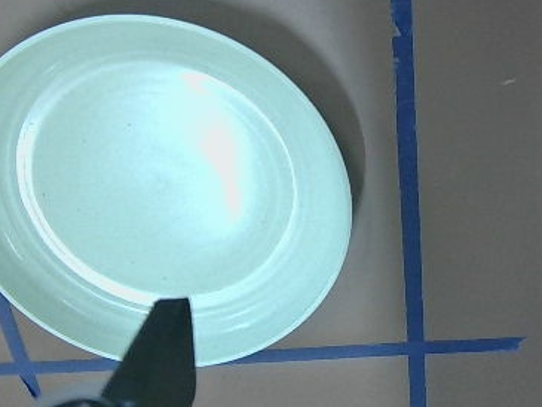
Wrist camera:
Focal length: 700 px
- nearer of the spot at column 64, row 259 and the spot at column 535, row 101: the spot at column 535, row 101
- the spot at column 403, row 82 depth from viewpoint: 0.328 m
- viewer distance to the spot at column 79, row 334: 0.400 m
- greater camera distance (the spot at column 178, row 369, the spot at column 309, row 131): the spot at column 309, row 131
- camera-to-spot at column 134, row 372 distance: 0.119 m
